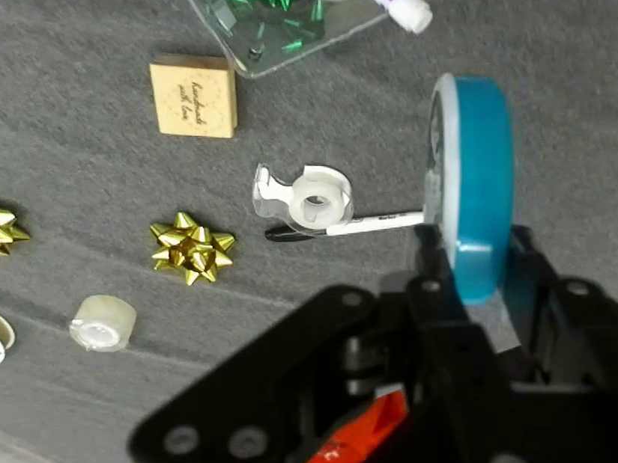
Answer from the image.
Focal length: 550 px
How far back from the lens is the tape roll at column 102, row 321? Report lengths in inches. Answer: Roughly 20.2 in from the viewpoint.
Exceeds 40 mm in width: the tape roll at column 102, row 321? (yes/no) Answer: yes
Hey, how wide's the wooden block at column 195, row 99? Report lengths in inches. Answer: Looks like 2.1 in.
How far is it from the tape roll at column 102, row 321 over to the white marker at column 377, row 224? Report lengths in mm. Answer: I'd say 278 mm.
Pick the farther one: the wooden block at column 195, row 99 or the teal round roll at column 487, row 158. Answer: The wooden block is farther.
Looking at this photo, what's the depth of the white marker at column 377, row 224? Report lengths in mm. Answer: Its depth is about 464 mm.
